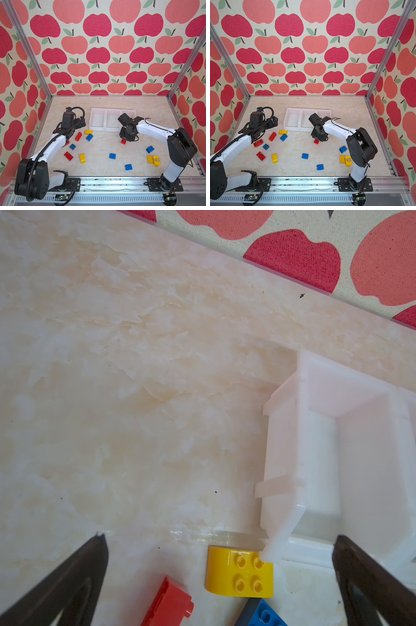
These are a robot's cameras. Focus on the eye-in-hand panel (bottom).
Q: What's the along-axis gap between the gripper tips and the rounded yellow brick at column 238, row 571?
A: 0.060 m
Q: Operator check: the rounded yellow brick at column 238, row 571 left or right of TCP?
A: right
